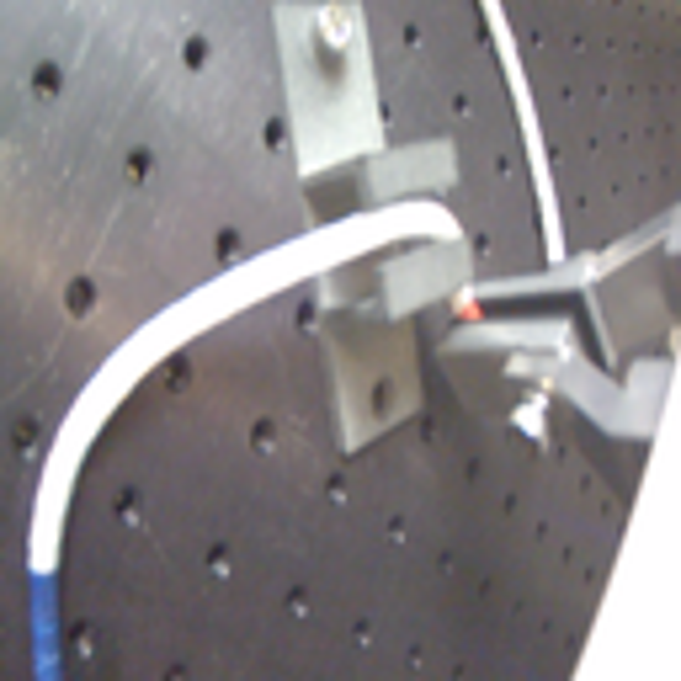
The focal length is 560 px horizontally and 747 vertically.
Find a bracket. Give the pixel, then the depth in centimeters. [359, 268], 14 cm
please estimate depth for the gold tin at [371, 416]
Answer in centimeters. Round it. no gold tin in view
Give the depth of point [242, 348] relative to the camera. Answer in centimeters. Round it. 13 cm
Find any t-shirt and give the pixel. not in view
